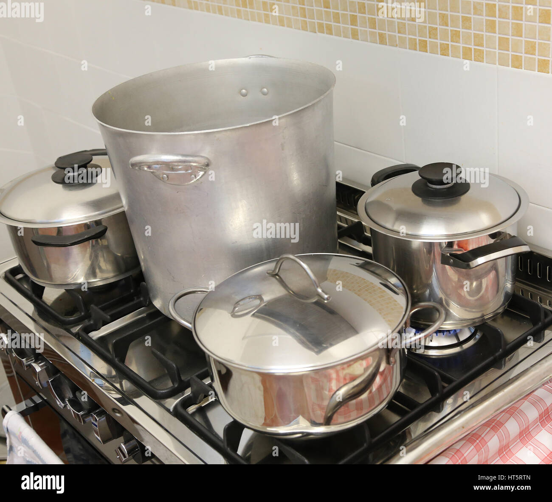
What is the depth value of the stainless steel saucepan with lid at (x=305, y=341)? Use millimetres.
1041 millimetres
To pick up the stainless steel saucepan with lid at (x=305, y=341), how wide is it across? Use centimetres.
27.2 centimetres
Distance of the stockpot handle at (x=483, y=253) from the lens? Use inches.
43.9 inches
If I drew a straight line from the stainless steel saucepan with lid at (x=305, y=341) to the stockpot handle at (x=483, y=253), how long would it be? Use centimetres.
24.3 centimetres
